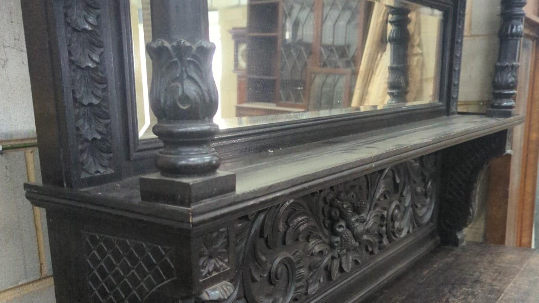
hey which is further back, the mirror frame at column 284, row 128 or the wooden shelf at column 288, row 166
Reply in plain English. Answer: Between the mirror frame at column 284, row 128 and the wooden shelf at column 288, row 166, the more distant from the lens is the mirror frame.
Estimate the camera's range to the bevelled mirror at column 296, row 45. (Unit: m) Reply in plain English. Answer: From the lens, the bevelled mirror at column 296, row 45 is about 1.91 m away.
